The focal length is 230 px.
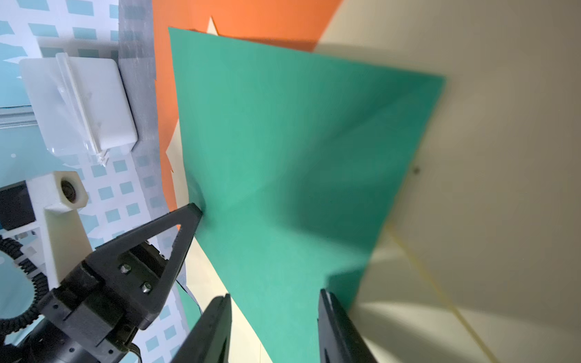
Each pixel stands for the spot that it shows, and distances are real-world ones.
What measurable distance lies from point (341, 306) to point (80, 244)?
21.7 cm

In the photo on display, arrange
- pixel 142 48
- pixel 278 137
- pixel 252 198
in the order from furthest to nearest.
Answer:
pixel 142 48 → pixel 252 198 → pixel 278 137

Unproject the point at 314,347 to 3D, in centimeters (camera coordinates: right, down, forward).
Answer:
(1.2, 8.2, 12.3)

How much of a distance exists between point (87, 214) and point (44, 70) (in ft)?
1.226

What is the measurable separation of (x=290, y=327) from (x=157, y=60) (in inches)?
9.49

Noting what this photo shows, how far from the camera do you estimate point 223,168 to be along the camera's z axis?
14.8cm

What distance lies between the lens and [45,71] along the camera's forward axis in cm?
33.5

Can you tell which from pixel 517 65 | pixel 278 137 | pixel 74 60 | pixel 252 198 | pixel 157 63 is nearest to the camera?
pixel 517 65

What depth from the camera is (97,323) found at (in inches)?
5.77

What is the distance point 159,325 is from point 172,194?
56.2cm

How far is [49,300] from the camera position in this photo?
13.9 centimetres

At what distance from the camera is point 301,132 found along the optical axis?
0.088 meters

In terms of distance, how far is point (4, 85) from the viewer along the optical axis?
403 mm

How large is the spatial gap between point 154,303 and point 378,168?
0.189m

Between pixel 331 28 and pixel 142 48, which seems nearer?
pixel 331 28

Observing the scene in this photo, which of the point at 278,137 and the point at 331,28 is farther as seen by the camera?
the point at 278,137

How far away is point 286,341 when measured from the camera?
5.78 inches

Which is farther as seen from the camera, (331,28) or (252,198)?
(252,198)

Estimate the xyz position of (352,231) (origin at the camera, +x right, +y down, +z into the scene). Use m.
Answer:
(0.022, 0.017, 0.085)

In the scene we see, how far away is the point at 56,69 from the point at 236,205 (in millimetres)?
432

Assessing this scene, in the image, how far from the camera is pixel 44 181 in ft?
0.547

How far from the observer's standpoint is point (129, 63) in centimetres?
32.1

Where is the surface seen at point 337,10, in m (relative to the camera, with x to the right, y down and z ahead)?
(0.013, -0.045, 0.067)
